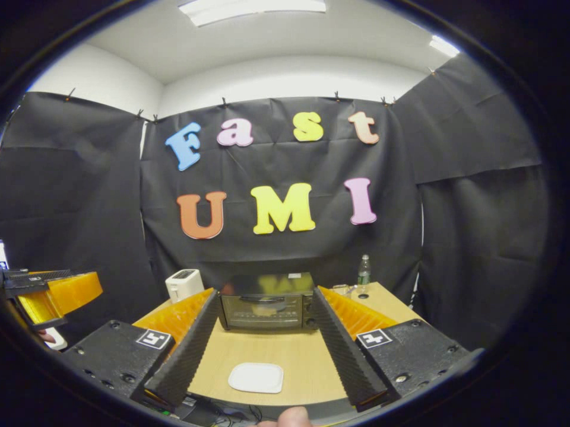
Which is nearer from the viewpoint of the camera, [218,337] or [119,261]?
[218,337]

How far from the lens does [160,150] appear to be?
1.000m

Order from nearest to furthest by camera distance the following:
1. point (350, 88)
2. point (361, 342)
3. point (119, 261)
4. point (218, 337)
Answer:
point (361, 342)
point (218, 337)
point (119, 261)
point (350, 88)

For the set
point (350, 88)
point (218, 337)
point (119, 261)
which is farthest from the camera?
point (350, 88)

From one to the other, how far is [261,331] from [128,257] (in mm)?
933

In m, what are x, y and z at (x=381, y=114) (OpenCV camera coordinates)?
(0.757, -0.845, 1.115)

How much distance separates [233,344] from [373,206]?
3.542ft

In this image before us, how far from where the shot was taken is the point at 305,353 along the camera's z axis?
44.0 cm

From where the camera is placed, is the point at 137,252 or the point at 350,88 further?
the point at 350,88

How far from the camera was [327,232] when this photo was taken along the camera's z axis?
106.8 cm

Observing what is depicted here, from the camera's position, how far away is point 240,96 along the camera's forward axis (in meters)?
1.149

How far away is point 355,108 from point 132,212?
1.720 metres

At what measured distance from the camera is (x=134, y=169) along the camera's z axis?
89.8 centimetres

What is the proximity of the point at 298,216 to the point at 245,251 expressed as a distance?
0.383m

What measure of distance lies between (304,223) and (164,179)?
3.048ft

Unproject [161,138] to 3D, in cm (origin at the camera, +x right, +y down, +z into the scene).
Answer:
(-82.4, -60.1, 100.4)

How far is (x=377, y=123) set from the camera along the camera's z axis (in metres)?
1.114

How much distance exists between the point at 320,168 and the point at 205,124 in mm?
836

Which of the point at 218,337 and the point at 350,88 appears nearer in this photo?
the point at 218,337

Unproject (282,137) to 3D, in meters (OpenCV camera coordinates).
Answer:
(-0.006, -0.536, 1.104)

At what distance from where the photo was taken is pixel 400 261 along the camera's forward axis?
1.044m

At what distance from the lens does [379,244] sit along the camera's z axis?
1056 millimetres

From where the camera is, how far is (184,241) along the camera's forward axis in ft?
3.422
